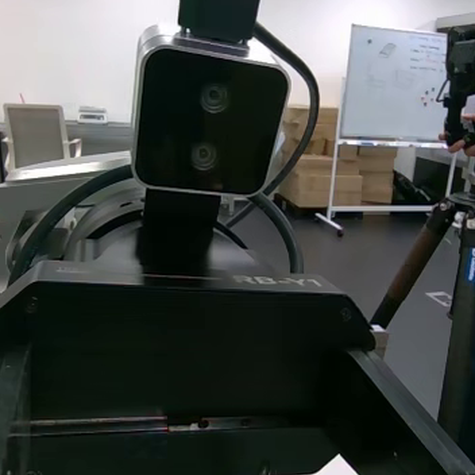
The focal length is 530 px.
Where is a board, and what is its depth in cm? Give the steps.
Location: (389, 84)
Opposite edges: (391, 138), (400, 30)
Apparent size = √((400 - 391)² + (138 - 30)²) = 108 px
True size ≈ 82.7 cm
Distance from the camera = focal length × true size / apparent size = 530 × 82.7 / 108 = 405.8 cm
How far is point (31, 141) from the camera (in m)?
3.733
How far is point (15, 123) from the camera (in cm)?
367.6
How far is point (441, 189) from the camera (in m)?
5.151
